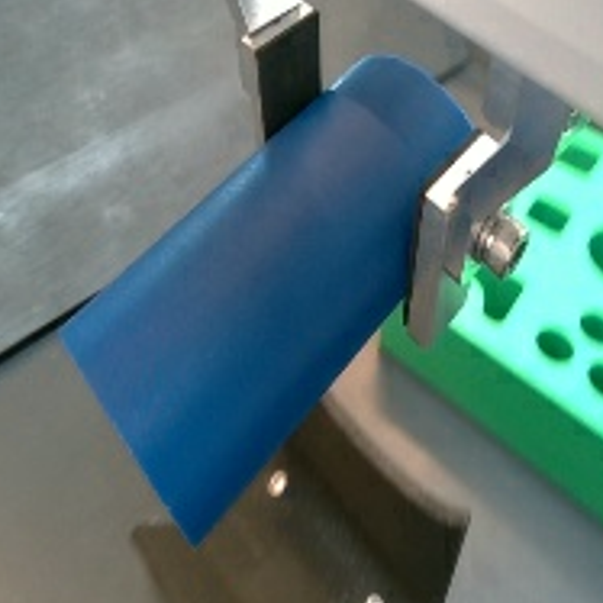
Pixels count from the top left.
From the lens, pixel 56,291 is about 37.5cm away.
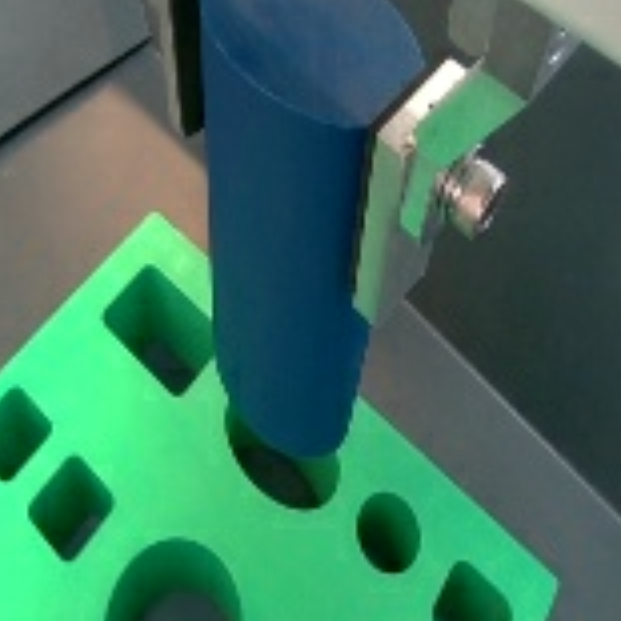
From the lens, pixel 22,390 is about 27.1cm away.
